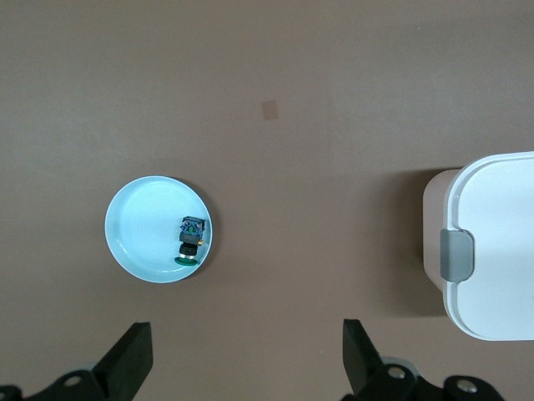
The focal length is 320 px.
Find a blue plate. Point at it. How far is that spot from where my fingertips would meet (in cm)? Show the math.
Where the fingertips would meet: at (249, 326), depth ≈ 16.4 cm
Blue plate: at (147, 210), depth ≈ 56.1 cm
Forward = object depth - fingertip depth = 56.1 - 16.4 = 39.7 cm
Right of the fingertips ≈ -20.2 cm
Down from the fingertips ≈ -5.0 cm
Distance = sqrt(forward^2 + right^2 + down^2) = sqrt(39.7^2 + (-20.2)^2 + (-5.0)^2) = 44.8 cm
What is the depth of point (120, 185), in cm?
56.0
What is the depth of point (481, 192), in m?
0.377
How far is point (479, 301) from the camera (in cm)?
39.5
